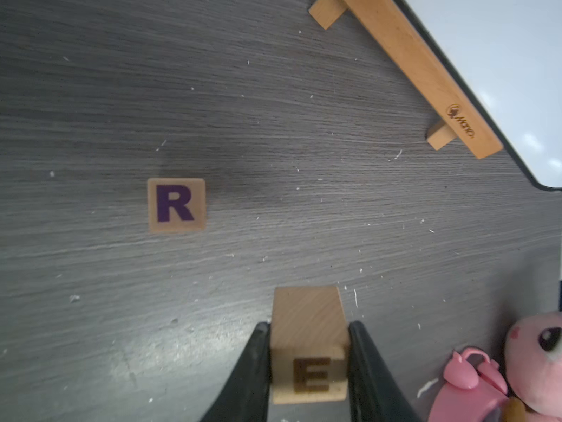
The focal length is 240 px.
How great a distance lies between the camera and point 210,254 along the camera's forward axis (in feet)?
0.588

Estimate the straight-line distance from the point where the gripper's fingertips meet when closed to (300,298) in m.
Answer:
0.015

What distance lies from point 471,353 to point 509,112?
25.9 centimetres

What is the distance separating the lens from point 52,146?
0.489 feet

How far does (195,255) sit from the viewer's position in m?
0.176

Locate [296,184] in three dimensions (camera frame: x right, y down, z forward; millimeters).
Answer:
(14, -21, 194)

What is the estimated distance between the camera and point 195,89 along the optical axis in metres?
0.168

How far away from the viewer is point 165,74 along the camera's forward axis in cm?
16.2

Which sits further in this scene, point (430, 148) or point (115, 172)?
point (430, 148)

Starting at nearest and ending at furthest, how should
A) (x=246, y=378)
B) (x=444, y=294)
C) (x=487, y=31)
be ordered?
(x=246, y=378) < (x=487, y=31) < (x=444, y=294)

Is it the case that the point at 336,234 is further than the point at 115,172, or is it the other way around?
the point at 336,234

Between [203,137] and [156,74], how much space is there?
0.148ft

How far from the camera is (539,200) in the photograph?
305 mm

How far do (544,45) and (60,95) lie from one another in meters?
0.302

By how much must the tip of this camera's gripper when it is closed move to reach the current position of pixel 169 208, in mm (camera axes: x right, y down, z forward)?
(-72, -50, 46)

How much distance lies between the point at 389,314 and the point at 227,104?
23.6 cm

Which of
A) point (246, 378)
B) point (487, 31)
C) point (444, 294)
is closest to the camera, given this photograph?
point (246, 378)

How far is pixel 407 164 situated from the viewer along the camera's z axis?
22.8cm

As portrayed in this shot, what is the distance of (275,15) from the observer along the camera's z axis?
0.179 m

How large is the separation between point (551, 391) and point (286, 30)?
1.398 ft

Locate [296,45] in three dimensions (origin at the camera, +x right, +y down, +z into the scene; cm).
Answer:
(1.3, -12.4, 18.5)

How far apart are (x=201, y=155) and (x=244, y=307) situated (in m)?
0.112

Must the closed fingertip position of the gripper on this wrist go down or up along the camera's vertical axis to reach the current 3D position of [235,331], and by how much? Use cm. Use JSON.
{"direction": "down", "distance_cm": 3.9}

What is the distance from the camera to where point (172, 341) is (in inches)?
6.94

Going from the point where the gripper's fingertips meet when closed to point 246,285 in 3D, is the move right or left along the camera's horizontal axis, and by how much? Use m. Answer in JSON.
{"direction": "left", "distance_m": 0.035}

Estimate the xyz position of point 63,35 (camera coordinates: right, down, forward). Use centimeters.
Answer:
(-12.5, -9.5, 14.6)
